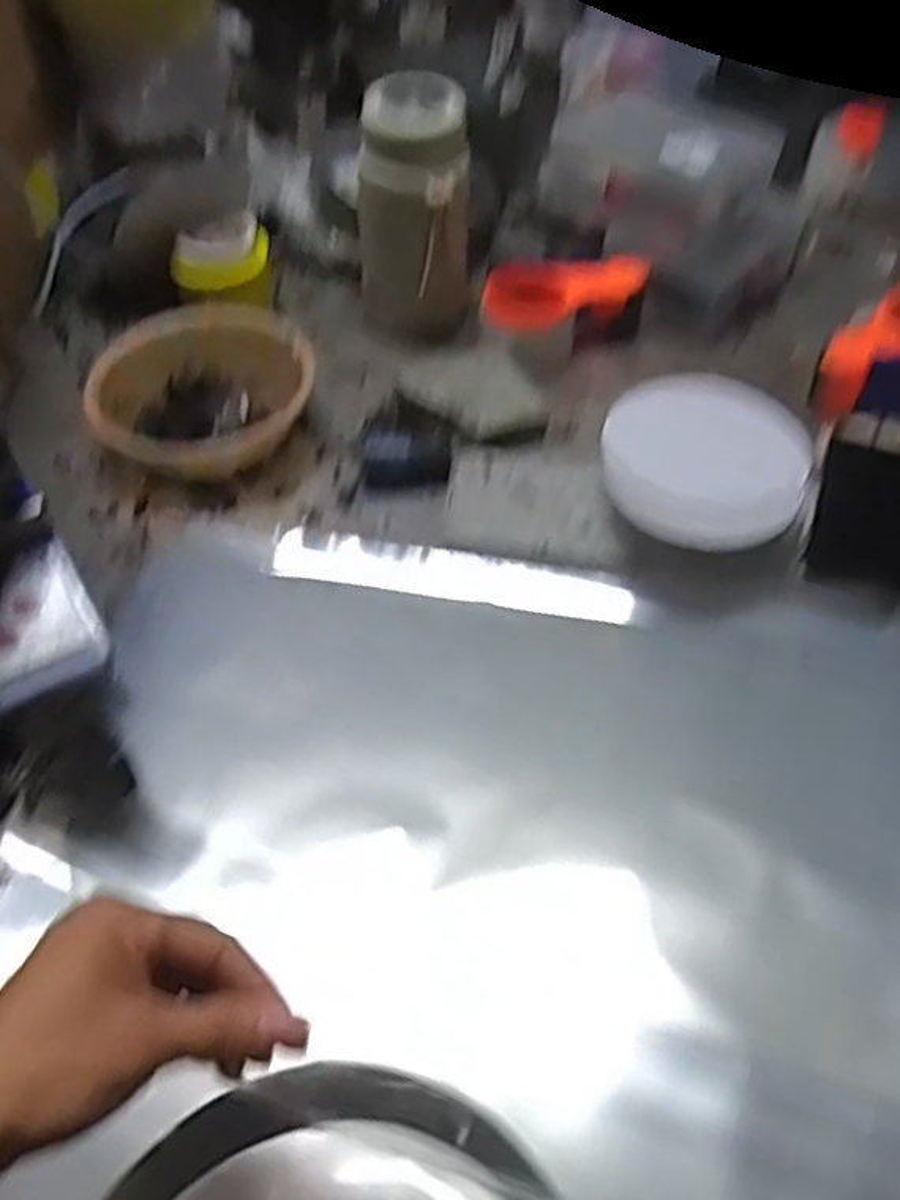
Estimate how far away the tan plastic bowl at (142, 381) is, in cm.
81.7
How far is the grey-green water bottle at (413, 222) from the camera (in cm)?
86.3
